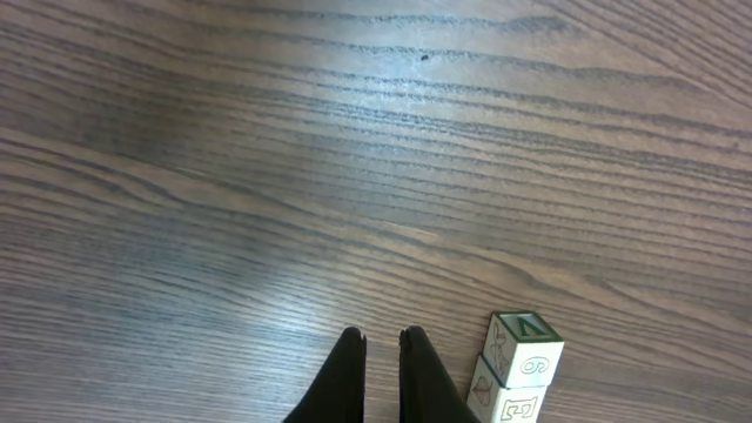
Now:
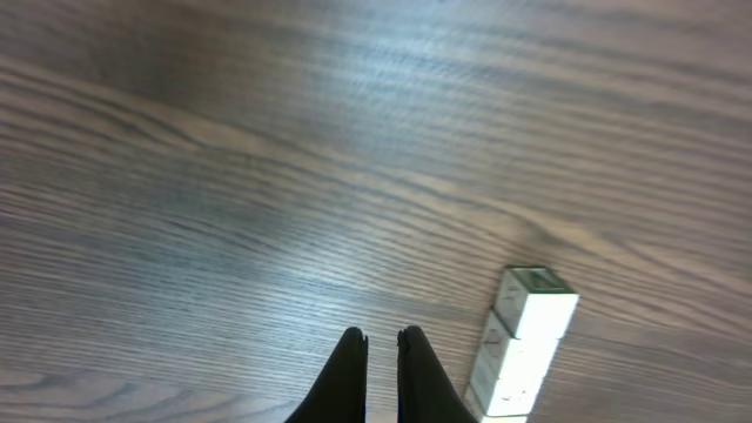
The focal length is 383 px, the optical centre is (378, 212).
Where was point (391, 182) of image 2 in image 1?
[376, 234]
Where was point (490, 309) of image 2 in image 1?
[479, 355]
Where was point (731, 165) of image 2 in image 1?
[708, 207]
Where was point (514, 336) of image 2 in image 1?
[503, 386]
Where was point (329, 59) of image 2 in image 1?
[312, 117]
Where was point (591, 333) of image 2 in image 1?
[581, 375]
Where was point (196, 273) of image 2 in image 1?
[180, 328]
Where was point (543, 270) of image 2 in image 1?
[530, 316]
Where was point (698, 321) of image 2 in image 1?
[688, 359]
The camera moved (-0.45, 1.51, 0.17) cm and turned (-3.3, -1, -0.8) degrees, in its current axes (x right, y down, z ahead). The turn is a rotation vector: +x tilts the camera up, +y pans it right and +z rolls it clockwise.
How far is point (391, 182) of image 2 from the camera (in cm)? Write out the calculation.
Same point in image 1: (376, 234)
Lens distortion: small
Without the rotation = (376, 234) rotated by (3.3, 1, 0.8) degrees = (383, 212)
Parallax in y = 212 − 182 = 30 px
Pixels from centre = 212 − 212 = 0 px
Depth = (focal length × move down − pixels from centre × move ahead) ÷ parallax = (383 × 1.51 − 0 × 0.17) ÷ 30 = (578.33 − 0) ÷ 30 = 578.33 ÷ 30 = 19.3 cm
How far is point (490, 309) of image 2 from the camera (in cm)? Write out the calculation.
Same point in image 1: (479, 355)
Lens distortion: small
Without the rotation = (479, 355) rotated by (3.3, 1, 0.8) degrees = (482, 332)
Parallax in y = 332 − 309 = 23 px
Pixels from centre = 332 − 212 = 120 px
Depth = (focal length × move down − pixels from centre × move ahead) ÷ parallax = (383 × 1.51 − 120 × 0.17) ÷ 23 = (578.33 − 20.4) ÷ 23 = 557.93 ÷ 23 = 24.3 cm
